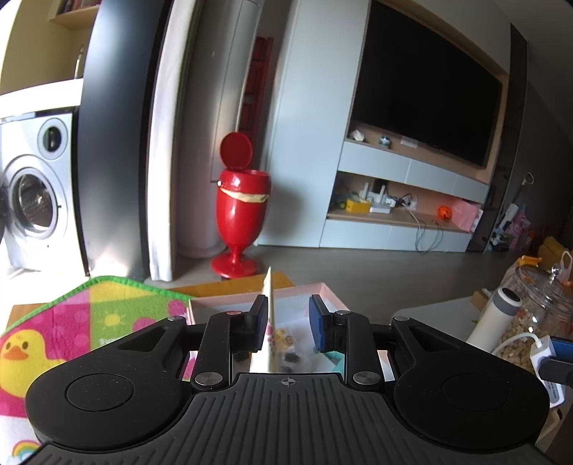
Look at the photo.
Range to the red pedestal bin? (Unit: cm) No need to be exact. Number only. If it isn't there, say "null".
116
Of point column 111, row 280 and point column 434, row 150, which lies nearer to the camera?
point column 111, row 280
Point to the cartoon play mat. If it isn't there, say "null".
column 107, row 318
